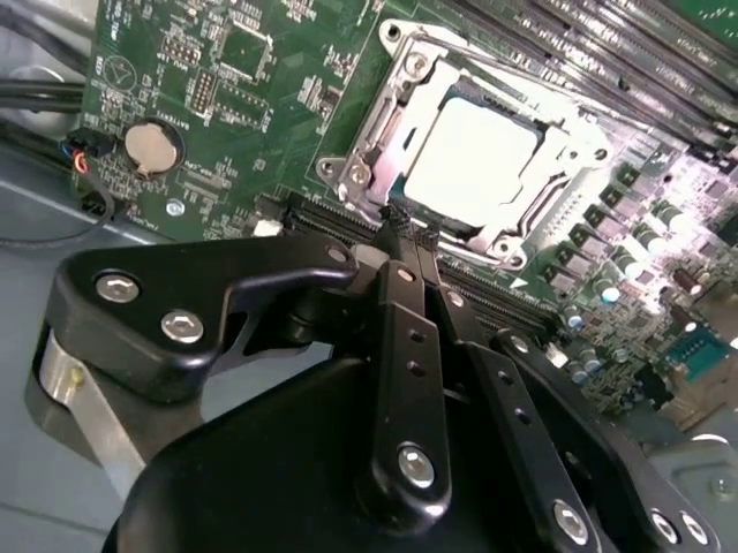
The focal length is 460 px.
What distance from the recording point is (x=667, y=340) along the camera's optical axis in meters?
0.229

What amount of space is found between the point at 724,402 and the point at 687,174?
0.361 feet

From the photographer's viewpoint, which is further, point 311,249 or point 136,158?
point 136,158

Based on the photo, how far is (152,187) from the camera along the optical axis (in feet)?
0.636

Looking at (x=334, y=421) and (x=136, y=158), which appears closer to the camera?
(x=334, y=421)

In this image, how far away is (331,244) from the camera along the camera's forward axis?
0.116 m

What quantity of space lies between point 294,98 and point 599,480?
0.155 metres

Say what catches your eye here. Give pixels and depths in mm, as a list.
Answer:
- silvery cpu cover [397, 122]: 170 mm
- coin battery [148, 145]: 178 mm

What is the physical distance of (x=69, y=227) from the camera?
18.6cm

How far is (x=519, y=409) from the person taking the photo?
85 mm

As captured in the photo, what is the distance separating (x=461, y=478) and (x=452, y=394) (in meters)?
0.021

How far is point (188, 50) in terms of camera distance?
16.5 cm

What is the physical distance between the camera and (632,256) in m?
0.204

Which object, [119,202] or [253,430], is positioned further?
[119,202]

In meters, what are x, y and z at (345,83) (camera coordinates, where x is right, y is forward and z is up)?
(-0.008, 0.170, 0.071)

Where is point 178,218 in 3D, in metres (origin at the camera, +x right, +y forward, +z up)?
(-0.083, 0.202, 0.025)

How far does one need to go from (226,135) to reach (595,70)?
0.140 metres

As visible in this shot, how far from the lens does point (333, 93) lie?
171mm
